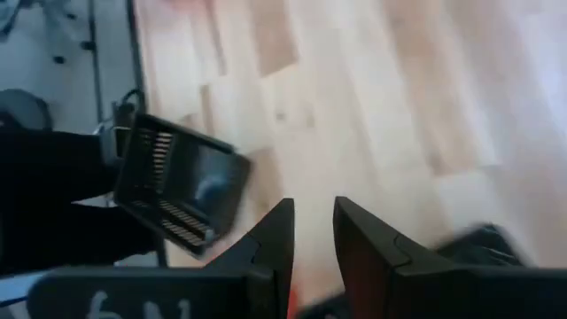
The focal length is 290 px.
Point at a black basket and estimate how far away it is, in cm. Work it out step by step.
Pixel: (166, 156)
Edges: (161, 233), (197, 133)
Apparent size = √((197 − 161)² + (233 − 133)²) = 106 px
Actual size ≈ 12.0 cm
Depth = focal length × actual size / apparent size = 290 × 12.0 / 106 = 32.8 cm
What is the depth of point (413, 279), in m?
0.05
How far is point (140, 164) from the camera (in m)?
0.35
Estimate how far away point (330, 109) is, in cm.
28.7
